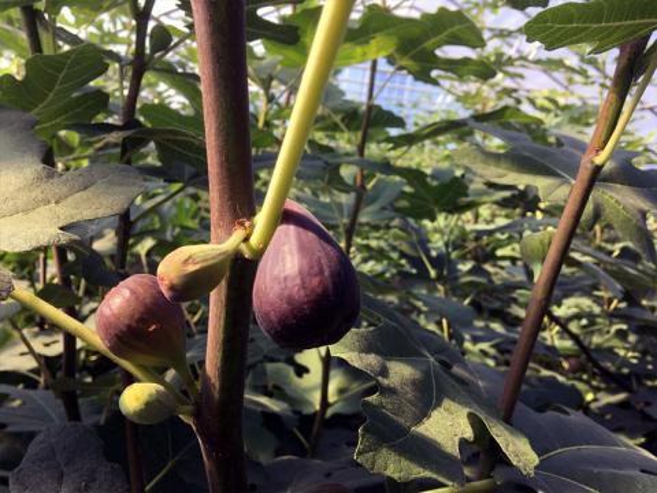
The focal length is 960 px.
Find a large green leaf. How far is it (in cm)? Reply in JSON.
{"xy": [420, 401], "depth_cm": 57.8}
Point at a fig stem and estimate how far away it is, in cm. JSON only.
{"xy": [89, 338], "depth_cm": 48.9}
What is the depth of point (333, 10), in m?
0.37
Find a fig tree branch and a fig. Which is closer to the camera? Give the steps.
Fig tree branch: pixel (568, 222), depth ≈ 62.6 cm
Fig: pixel (304, 284), depth ≈ 44.3 cm
Depths: 44.3 < 62.6
Closer to the camera: fig
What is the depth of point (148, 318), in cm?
48.4
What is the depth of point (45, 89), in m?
0.71
